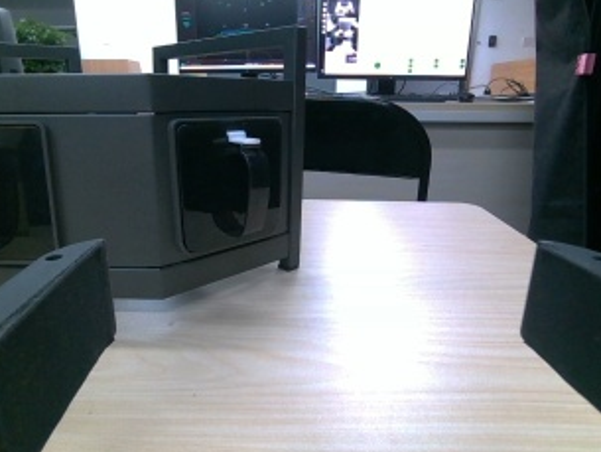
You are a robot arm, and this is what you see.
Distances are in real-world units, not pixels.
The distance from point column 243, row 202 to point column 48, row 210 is 4.0 inches.
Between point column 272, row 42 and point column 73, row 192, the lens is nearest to point column 73, row 192.
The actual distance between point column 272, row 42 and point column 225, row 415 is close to 8.7 inches.
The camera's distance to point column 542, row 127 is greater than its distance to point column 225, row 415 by 45.4 inches.
